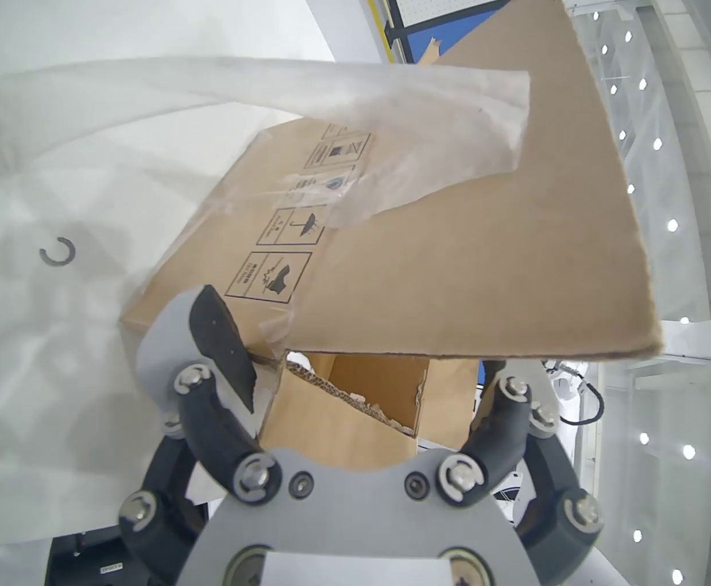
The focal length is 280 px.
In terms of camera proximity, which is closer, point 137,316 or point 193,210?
point 137,316

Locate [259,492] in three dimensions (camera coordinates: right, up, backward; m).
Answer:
(-0.020, -0.041, -0.056)

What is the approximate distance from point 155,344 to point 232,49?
319 millimetres

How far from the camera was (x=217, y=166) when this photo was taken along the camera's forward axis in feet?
0.853

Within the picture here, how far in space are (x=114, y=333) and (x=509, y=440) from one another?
254mm

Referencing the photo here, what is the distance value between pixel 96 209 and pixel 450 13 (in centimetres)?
263.0

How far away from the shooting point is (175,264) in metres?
0.209

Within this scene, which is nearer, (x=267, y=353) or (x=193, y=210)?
(x=267, y=353)

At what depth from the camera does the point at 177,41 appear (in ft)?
0.701

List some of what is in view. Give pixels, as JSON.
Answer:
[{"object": "clear tape strip", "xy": [415, 134]}]

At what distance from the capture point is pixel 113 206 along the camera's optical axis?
191mm

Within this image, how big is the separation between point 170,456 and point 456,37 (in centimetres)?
280.0

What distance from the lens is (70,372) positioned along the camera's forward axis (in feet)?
0.575

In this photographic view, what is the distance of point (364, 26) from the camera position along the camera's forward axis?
1.696 meters

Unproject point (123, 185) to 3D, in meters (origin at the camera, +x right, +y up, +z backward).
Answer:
(-0.172, 0.080, -0.196)

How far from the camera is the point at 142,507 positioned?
63 mm

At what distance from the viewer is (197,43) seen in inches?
8.99

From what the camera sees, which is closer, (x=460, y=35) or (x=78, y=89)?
(x=78, y=89)
